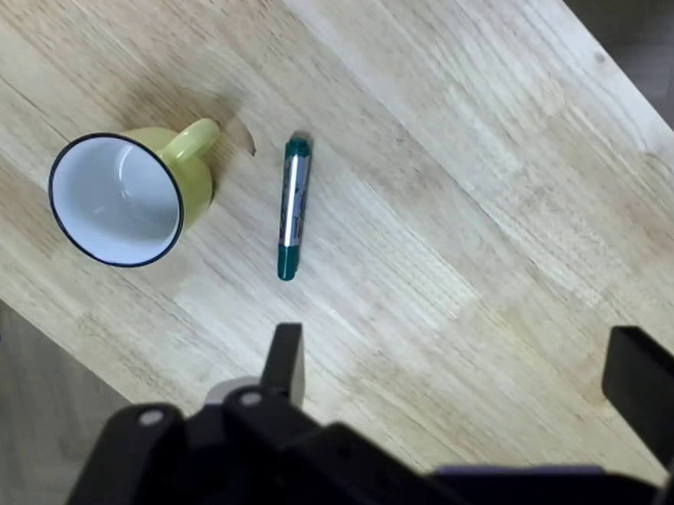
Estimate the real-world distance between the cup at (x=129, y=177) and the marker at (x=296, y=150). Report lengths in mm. 144 millimeters
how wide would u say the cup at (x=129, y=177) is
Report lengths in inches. 4.5 inches
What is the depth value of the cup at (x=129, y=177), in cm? 46.2 centimeters
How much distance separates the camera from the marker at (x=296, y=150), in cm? 43.3 centimeters
